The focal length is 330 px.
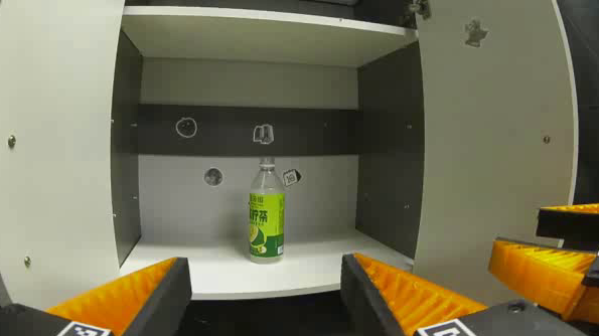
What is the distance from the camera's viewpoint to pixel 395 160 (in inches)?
23.75

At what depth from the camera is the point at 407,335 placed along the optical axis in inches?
3.65

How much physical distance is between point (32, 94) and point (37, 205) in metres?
0.099

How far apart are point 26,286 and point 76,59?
0.783ft

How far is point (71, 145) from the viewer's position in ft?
0.824

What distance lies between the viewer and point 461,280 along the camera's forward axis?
1.331ft

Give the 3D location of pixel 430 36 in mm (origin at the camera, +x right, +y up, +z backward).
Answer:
(213, 223, -439)

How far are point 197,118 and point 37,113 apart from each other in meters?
0.462

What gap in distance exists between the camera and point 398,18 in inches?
20.29

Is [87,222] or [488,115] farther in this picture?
[488,115]

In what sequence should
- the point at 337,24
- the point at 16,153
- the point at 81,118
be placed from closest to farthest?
the point at 16,153, the point at 81,118, the point at 337,24

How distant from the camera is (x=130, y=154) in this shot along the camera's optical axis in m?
0.554

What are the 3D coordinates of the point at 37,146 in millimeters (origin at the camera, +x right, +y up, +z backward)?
(-200, 8, -189)

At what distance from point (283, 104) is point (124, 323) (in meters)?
0.637

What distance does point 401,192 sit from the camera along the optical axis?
1.914ft

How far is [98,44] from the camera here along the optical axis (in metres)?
0.287

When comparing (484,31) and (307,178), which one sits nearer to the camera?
(484,31)
